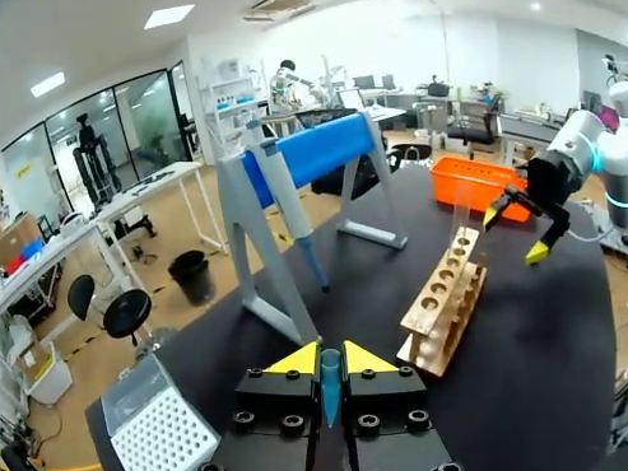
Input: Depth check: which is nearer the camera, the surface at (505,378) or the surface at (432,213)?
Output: surface at (505,378)
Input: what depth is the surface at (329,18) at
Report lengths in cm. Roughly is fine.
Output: 415
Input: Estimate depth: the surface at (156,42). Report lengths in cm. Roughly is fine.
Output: 311
